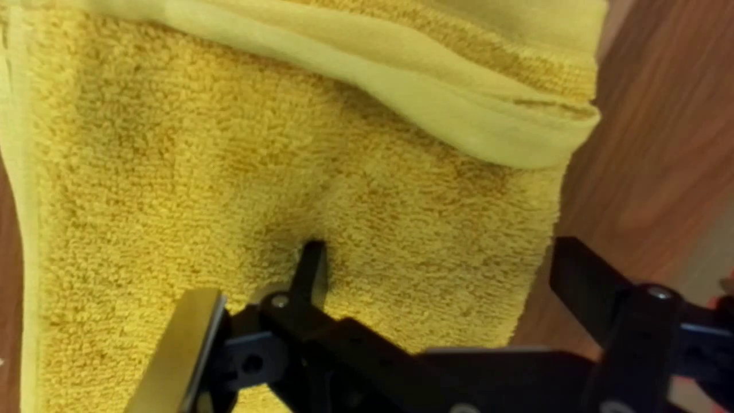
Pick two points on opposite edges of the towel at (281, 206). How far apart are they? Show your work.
True size ≈ 18.5 cm
Edges: (16, 206), (559, 206)
Apparent size = 559 − 16 = 543 px
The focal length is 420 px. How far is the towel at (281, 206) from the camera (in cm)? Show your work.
Depth = focal length × true size ÷ apparent size = 420 × 18.5 ÷ 543 = 14.3 cm
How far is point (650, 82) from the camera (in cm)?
15.9
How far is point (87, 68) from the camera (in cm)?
12.5
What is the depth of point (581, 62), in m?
0.137
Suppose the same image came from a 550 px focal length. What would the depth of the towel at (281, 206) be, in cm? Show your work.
Depth = focal length × true size ÷ apparent size = 550 × 18.5 ÷ 543 = 18.7 cm
